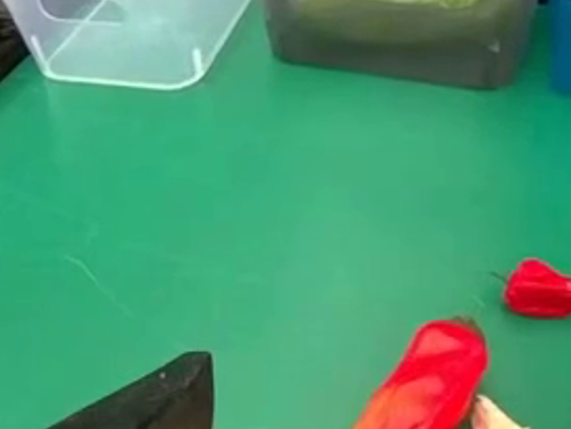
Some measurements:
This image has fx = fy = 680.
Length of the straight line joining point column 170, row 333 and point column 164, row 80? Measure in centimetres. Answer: Approx. 21.9 centimetres.
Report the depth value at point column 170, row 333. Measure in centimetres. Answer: Approx. 32.8 centimetres.
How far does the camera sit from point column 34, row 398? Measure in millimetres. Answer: Approx. 307 millimetres.
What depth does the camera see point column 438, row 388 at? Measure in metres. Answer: Approx. 0.255 metres.
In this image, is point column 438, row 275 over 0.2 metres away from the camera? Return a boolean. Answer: True
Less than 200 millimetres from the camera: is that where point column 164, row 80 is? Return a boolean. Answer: False
